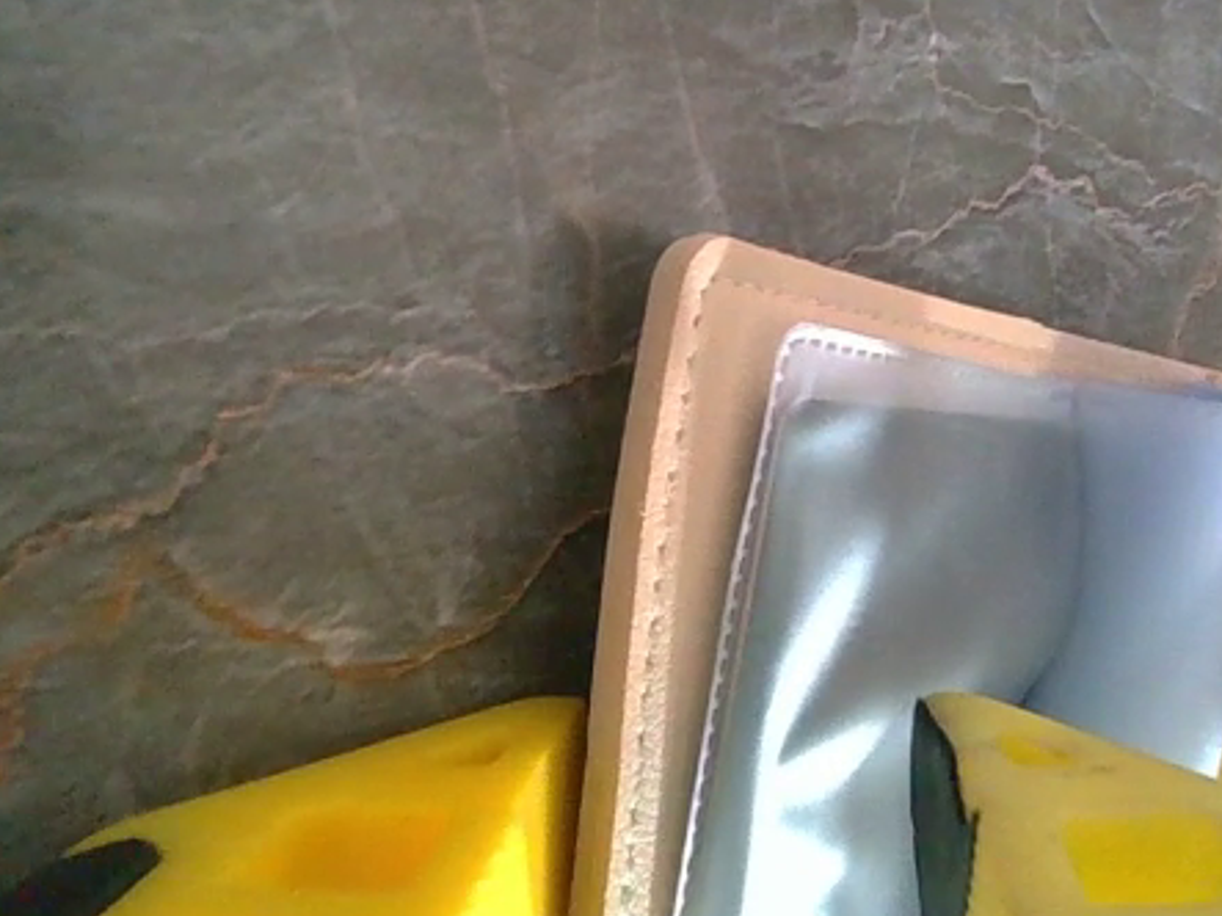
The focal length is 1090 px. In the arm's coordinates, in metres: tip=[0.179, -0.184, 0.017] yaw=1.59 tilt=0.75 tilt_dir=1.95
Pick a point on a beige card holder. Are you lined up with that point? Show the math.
Beige card holder: pixel (726, 296)
Where the gripper would land, going straight down: (731, 754)
Gap right in the image ≈ 0.000 m
Gap up in the image ≈ 0.040 m
Image right, in the arm's axes = (cos(yaw), sin(yaw)) = (cos(1.59), sin(1.59)) = (-0.019, 1.000)
Image up, in the arm's axes = (-sin(yaw), cos(yaw)) = (-1.000, -0.019)
Move = gap right · image right + gap up · image up = 0.000 · (-0.019, 1.000) + 0.040 · (-1.000, -0.019) = (-0.040, -0.001) m
New position = tip + move = (0.179, -0.184) + (-0.040, -0.001) = (0.139, -0.185) m
Length of the move = √((-0.040)² + (-0.001)²) = 0.040 m
Lined up (within 0.02 m)? 0.040 ≥ 0.02, so no
